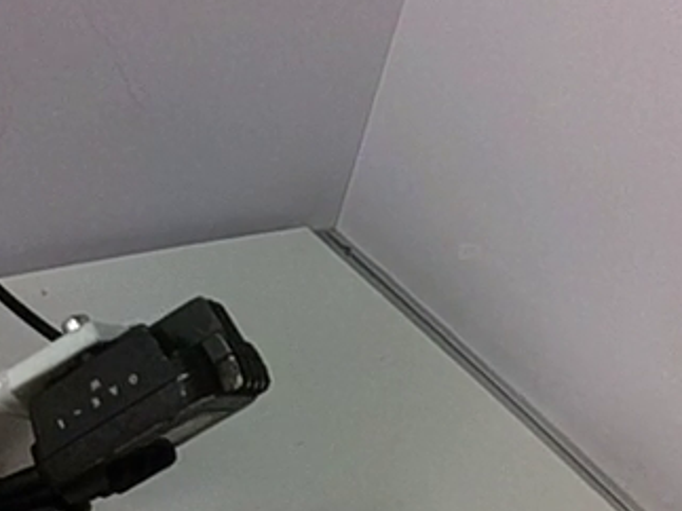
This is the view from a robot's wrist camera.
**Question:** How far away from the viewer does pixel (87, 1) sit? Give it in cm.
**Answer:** 48.0 centimeters

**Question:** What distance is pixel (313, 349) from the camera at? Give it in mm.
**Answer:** 558 millimeters

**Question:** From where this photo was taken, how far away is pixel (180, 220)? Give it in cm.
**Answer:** 64.4 centimeters

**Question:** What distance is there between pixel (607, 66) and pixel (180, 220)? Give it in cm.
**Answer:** 38.3 centimeters

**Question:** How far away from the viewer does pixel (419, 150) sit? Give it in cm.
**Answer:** 67.0 centimeters

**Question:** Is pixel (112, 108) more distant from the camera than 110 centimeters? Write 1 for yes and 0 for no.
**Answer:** 0

